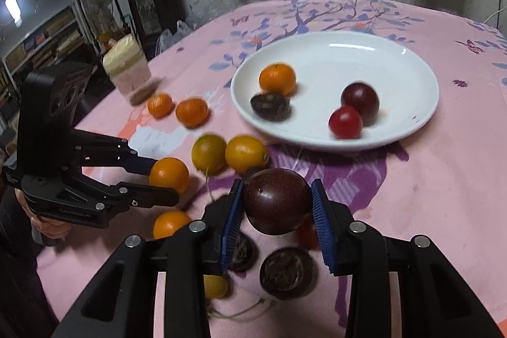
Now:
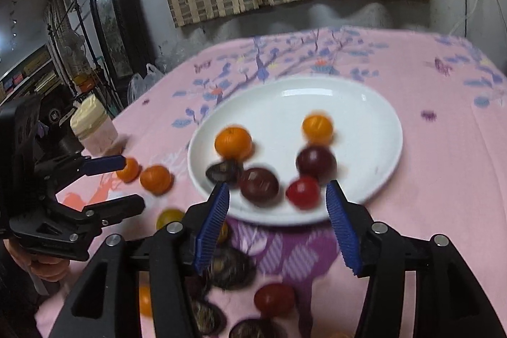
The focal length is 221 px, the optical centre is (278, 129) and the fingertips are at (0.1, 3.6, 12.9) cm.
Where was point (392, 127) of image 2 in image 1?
[429, 83]
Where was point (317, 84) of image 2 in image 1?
[359, 40]
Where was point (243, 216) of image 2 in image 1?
[288, 137]
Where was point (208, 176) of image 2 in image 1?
[252, 103]
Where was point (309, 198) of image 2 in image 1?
[352, 128]
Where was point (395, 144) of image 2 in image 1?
[431, 99]
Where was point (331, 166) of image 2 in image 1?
[375, 104]
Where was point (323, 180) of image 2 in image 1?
[366, 114]
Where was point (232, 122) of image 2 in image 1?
[276, 61]
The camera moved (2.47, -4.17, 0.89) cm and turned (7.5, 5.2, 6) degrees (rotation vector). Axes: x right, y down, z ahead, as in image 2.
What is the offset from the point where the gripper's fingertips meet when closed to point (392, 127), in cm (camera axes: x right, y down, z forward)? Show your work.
Same point in image 1: (429, 83)
Lens distortion: too large to triangulate
Depth ~ 22.9 cm
Right of the camera ~ 13.0 cm
Down from the camera ~ -0.2 cm
Offset = (right, down, depth) - fingertips = (13.0, -0.2, 22.9) - (0.1, 3.6, 12.9) = (12.9, -3.8, 10.0) cm
If I closed now, would that point be between the fingertips? no
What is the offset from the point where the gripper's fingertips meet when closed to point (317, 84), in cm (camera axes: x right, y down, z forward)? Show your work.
Same point in image 1: (359, 40)
Lens distortion: too large to triangulate
Depth ~ 34.1 cm
Right of the camera ~ 6.1 cm
Down from the camera ~ -7.1 cm
Offset = (right, down, depth) - fingertips = (6.1, -7.1, 34.1) - (0.1, 3.6, 12.9) = (6.0, -10.7, 21.2) cm
If I closed now, would that point be between the fingertips? no
